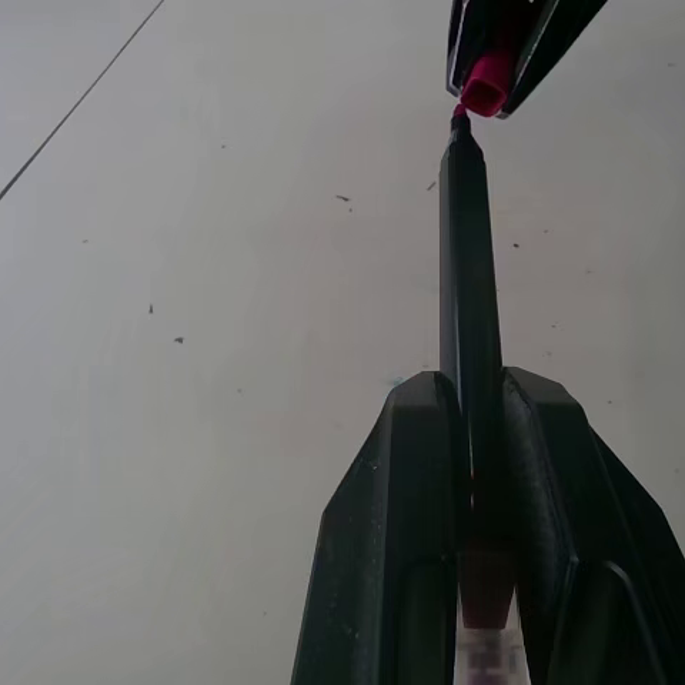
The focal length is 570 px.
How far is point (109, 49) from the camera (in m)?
0.290
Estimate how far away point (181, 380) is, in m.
0.168
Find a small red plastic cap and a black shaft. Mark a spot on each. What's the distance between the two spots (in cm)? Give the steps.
Small red plastic cap: at (484, 93), depth ≈ 11.2 cm
Black shaft: at (468, 327), depth ≈ 9.5 cm
Gap in the image plane ≈ 4.8 cm
Depth gap = 11.2 − 9.5 = 1.7 cm
Total distance = √(gap in the image plane² + depth gap²) = √(4.8² + 1.7²) = 5.1 cm
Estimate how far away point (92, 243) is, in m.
0.206
